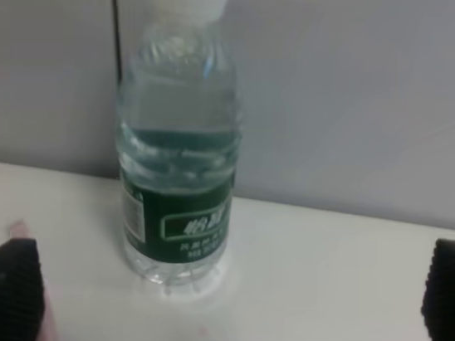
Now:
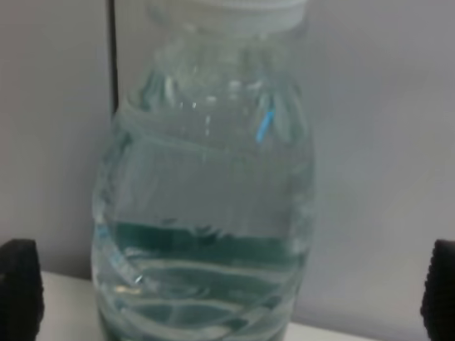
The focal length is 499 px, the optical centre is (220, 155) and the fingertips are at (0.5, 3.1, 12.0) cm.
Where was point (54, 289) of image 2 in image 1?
[80, 183]
